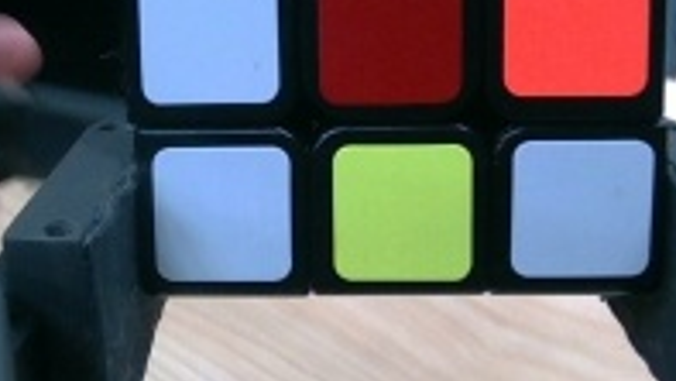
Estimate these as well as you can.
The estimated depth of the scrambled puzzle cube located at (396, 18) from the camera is 3.1 inches.
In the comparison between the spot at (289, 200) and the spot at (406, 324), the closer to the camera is the spot at (289, 200).
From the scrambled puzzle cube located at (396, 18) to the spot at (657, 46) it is 1.1 inches.
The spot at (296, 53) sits 3.1 inches from the camera.
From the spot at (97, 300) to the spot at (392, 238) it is 1.2 inches.
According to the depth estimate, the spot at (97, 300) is 2.8 inches from the camera.
